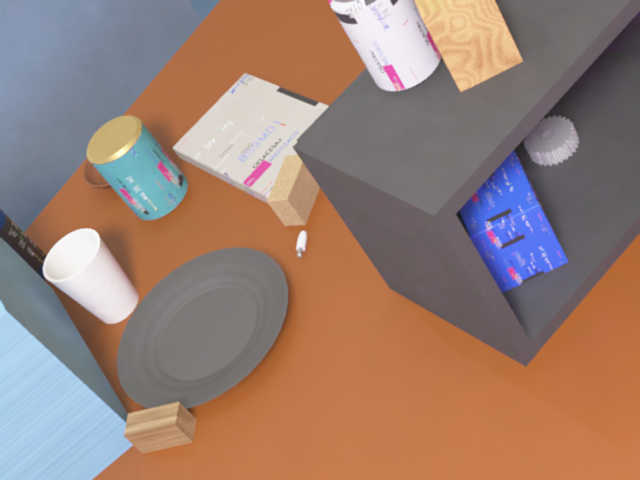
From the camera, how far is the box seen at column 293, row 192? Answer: 1.26 m from the camera.
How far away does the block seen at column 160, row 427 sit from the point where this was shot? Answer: 1.13 m, roughly.
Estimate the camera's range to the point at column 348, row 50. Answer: That's 1.44 m.
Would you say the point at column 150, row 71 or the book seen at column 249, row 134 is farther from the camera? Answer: The point at column 150, row 71 lies farther out.
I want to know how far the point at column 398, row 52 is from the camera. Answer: Maybe 0.96 m.
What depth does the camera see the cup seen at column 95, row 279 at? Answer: About 1.26 m.
